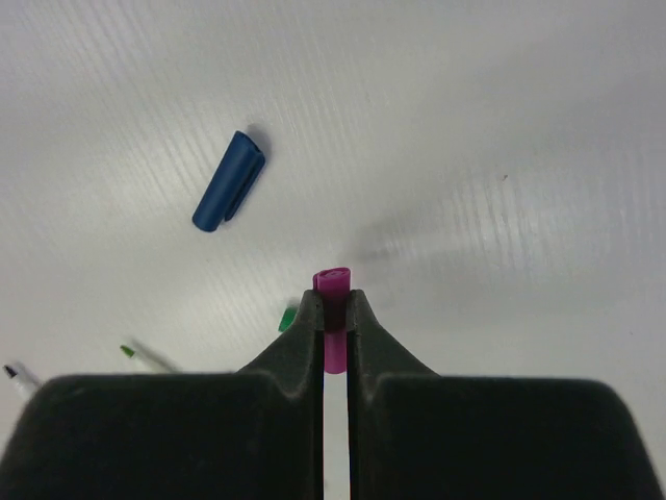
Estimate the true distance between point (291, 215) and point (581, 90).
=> 116 mm.
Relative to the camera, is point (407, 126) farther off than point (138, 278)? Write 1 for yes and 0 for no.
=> 0
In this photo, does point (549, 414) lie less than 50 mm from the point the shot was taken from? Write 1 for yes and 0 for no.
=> 1
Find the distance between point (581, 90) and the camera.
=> 143 mm.
